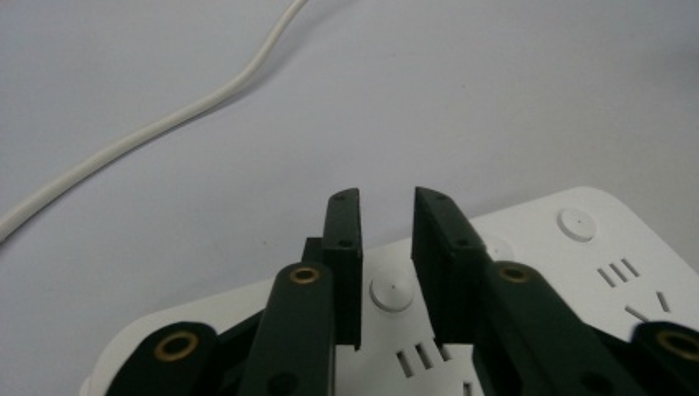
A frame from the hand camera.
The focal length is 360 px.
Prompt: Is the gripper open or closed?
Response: It is open.

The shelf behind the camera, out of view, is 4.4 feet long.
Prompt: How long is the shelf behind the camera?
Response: The shelf is 4.4 feet long.

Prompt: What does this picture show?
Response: A black robot gripper is held over a white power strip with round buttons, with a white cable lying on the pale surface behind it.

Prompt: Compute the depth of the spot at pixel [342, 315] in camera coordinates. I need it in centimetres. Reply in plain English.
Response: Close to 7.7 cm.

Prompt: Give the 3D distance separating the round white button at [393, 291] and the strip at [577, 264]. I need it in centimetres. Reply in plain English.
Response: 7.2 cm

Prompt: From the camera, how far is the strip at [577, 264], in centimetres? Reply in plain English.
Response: The depth is 13.1 cm.

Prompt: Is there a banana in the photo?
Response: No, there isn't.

